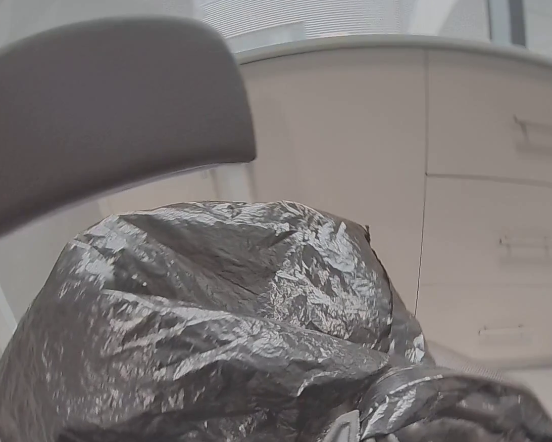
Measured from the camera, the surface at (415, 201) is 43 cm away.
Seen from the camera, the surface at (537, 83) lies at a depth of 30 cm.
In camera coordinates, the surface at (492, 170) has a depth of 37 cm.
Along the camera's viewing axis, the surface at (245, 186) is 54 cm out.
The scene depth at the surface at (399, 185) is 44 cm.
